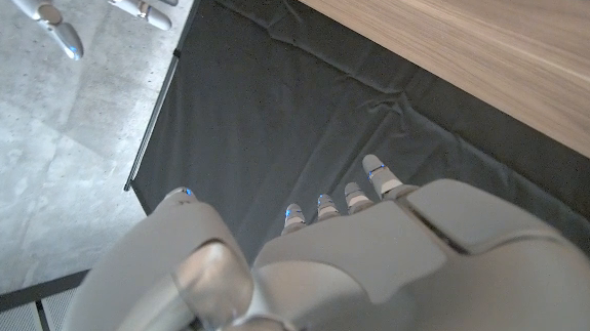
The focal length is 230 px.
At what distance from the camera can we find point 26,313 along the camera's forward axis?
3.172ft

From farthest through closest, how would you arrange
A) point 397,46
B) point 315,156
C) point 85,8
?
1. point 85,8
2. point 315,156
3. point 397,46

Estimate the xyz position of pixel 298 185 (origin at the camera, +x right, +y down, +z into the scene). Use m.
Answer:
(0.008, 0.046, 0.556)

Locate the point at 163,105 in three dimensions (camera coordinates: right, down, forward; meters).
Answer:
(-0.512, -0.217, 0.888)

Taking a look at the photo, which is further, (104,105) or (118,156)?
(118,156)

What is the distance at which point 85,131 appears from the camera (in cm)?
85.0

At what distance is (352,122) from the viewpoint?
1.633 feet

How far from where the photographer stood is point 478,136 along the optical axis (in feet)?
1.275

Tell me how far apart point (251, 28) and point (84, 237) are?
1.201 meters

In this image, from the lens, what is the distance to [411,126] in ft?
1.439

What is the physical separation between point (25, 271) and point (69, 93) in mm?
802

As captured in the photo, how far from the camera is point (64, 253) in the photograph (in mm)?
1071

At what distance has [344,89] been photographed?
1.679ft

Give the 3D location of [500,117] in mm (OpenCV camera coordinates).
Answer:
(340, -73, 379)

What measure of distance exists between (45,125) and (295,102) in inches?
33.27

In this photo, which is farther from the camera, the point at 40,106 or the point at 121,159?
the point at 121,159

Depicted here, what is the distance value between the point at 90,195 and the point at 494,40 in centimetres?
136.7

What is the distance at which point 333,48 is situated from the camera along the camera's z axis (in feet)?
1.745

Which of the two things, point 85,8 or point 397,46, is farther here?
point 85,8

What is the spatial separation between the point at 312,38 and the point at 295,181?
0.329 m

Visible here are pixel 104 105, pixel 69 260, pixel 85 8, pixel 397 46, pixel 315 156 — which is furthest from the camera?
pixel 69 260

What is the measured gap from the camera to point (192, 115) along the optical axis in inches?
31.20

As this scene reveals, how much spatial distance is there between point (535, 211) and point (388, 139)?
0.239 metres
